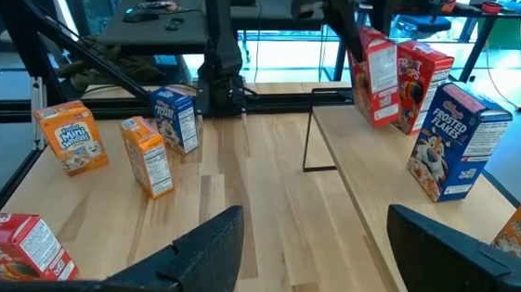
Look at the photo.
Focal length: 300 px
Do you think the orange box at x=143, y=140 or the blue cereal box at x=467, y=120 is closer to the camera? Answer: blue cereal box
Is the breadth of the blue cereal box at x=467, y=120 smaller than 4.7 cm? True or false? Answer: False.
